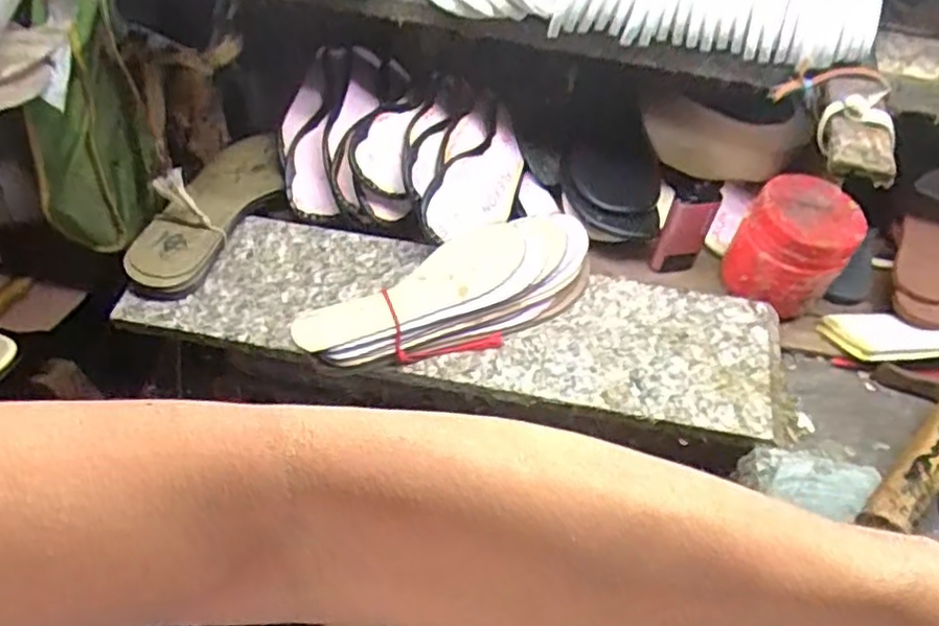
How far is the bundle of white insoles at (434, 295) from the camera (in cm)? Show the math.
Edges: (291, 340), (589, 246)
Physical size ≈ 27.4 cm
Size in the image = √((589 - 291)² + (340 - 246)²) = 312 px
Focal length ≈ 720 px
Distance = focal length · physical size / size in the image = 720 · 27.4 / 312 = 63.2 cm
